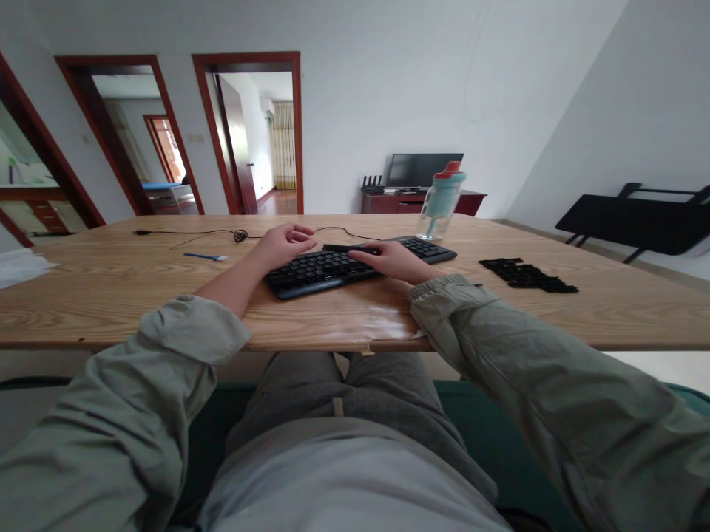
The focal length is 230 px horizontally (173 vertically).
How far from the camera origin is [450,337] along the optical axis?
29.8 centimetres

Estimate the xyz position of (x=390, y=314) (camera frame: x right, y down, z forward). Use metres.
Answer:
(0.047, 0.093, 0.352)

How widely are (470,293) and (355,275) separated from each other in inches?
7.41

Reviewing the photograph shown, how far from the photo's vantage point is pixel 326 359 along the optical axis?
61.7cm

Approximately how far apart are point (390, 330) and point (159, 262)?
0.491 m

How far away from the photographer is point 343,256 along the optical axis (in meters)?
0.479

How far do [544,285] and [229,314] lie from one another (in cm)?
51.8

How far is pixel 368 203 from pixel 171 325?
2.449m

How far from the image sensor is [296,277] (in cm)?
39.0

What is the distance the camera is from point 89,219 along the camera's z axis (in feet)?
5.976

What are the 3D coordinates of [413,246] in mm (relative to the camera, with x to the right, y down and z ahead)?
(128, -60, 568)

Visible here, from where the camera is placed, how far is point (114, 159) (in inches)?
73.69

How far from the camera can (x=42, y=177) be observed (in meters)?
1.650

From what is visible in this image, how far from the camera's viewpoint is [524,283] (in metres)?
0.480

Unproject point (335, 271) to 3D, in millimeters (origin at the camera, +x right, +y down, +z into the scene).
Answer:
(-40, 13, 430)

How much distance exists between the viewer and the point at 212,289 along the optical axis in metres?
0.265

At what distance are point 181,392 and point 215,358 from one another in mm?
43
